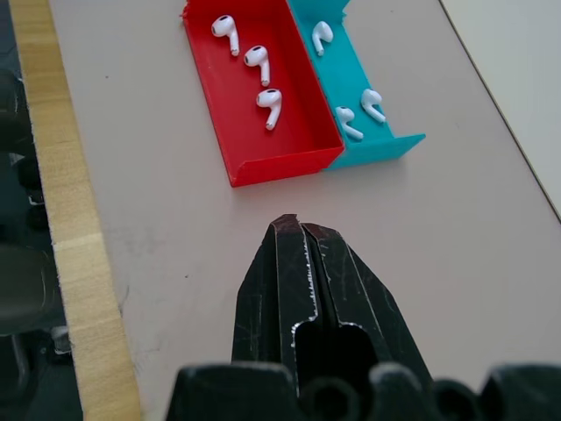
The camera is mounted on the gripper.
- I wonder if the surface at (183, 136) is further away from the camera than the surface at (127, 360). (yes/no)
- Yes.
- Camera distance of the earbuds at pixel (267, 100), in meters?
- Approximately 0.25 metres.
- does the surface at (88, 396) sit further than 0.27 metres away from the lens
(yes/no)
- No.
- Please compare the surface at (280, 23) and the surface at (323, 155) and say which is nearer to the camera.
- The surface at (323, 155).
